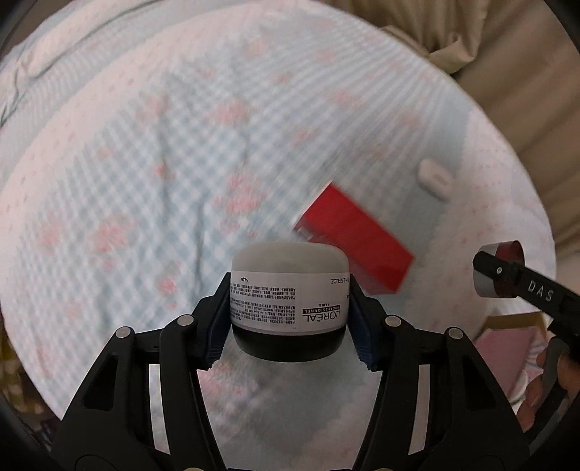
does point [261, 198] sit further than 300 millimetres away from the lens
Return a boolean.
False
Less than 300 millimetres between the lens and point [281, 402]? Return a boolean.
True
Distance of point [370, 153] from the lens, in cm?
21 centimetres.
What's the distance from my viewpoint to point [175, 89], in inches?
8 inches.
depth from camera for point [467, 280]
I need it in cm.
19 centimetres.
